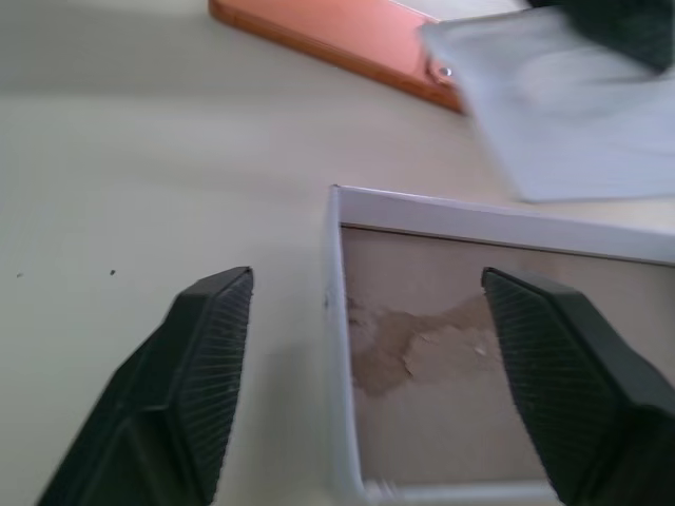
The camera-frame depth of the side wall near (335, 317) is 4.5 inches.
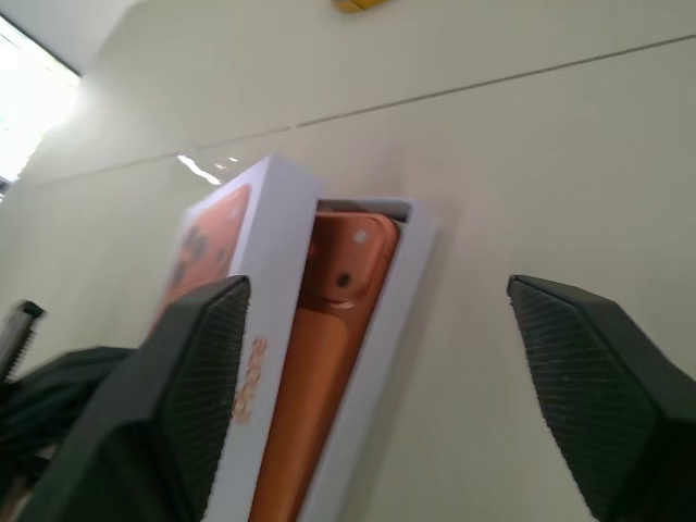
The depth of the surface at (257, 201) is 6.4 inches.
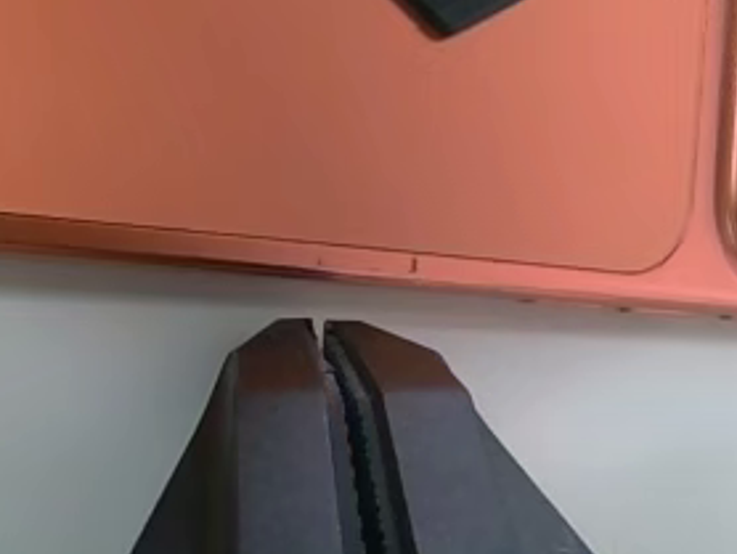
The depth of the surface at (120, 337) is 3.8 inches.
